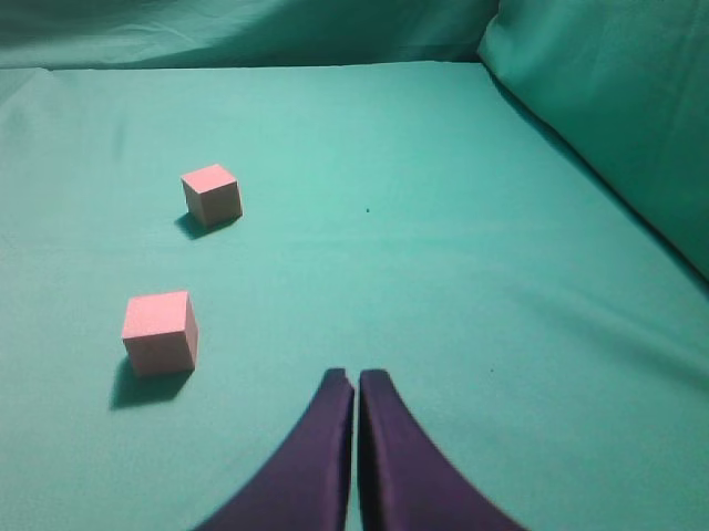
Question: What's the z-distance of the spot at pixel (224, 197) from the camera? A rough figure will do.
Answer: Depth: 39 cm.

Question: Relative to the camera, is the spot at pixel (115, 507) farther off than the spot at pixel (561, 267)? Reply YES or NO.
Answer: NO

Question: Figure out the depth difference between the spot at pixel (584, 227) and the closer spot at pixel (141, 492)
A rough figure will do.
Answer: Something like 14 cm.

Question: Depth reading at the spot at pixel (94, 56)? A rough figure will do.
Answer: 67 cm from the camera.

